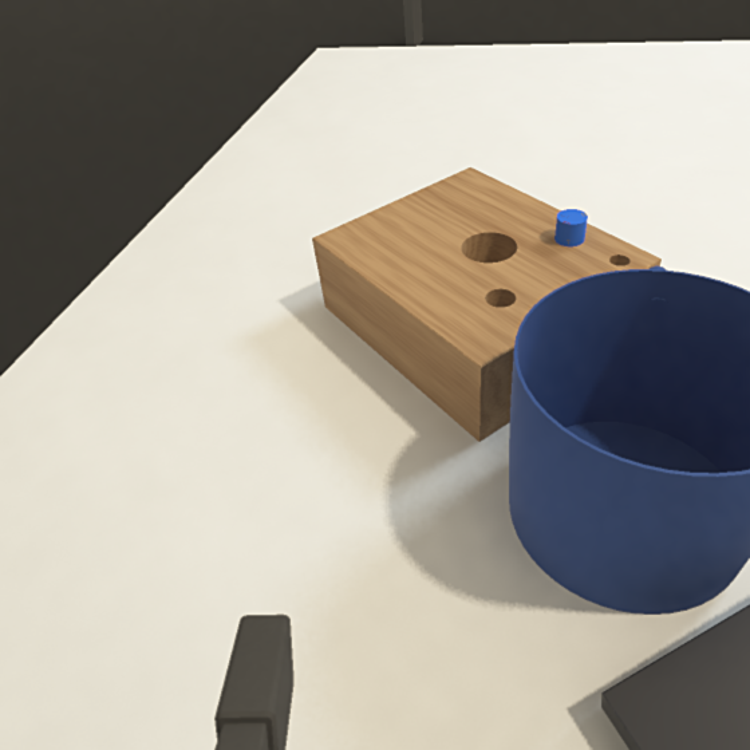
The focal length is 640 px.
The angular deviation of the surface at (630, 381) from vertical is 2°.
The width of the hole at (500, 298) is 0.014 meters.
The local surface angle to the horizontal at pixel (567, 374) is 89°.
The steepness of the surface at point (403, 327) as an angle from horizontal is 90°.
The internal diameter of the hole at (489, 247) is 0.028 meters.
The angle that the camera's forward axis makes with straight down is 46°.
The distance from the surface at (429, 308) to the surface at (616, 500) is 0.131 meters.
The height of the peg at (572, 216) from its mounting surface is 0.013 meters.
